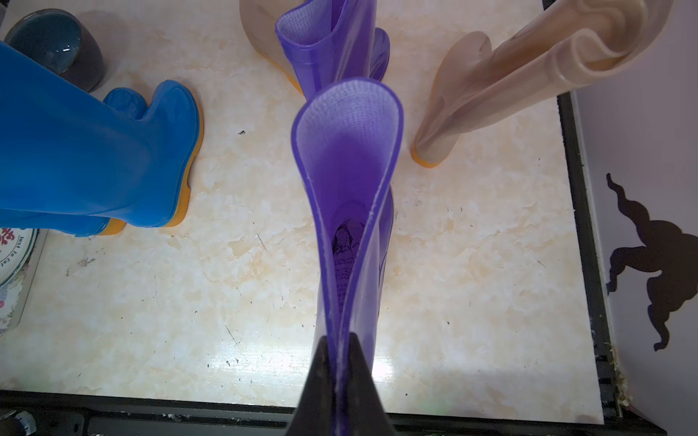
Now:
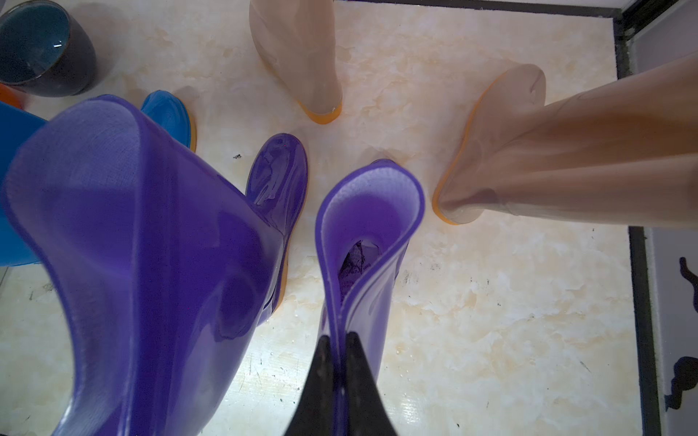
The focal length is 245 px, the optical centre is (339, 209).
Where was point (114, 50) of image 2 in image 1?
[117, 51]
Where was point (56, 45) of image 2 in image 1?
[64, 49]
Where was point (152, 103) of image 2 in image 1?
[161, 91]
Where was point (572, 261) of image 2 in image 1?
[525, 185]
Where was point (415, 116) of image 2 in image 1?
[390, 83]
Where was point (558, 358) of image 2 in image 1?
[520, 260]
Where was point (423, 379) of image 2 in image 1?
[417, 292]
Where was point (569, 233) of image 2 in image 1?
[521, 164]
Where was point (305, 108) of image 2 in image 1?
[297, 84]
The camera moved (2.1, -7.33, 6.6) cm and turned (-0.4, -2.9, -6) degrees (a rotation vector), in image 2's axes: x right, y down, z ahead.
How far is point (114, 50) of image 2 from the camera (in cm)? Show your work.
Match in image 1: (117, 51)
Lens distortion: small, but non-square pixels can throw off triangulation
Estimated depth ≈ 44.0 cm
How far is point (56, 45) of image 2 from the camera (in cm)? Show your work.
Match in image 1: (64, 49)
Lens distortion: small, but non-square pixels can throw off triangulation
Estimated depth ≈ 41.8 cm
